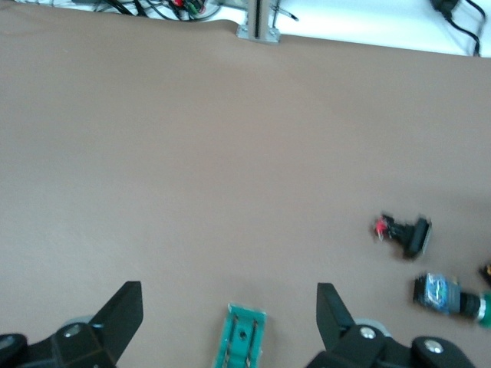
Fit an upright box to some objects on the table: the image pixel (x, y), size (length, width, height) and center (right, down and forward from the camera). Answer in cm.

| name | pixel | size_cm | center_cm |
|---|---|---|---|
| black plastic connector | [413, 238] | [6.3, 5.0, 3.5] | [20.7, 6.3, 39.0] |

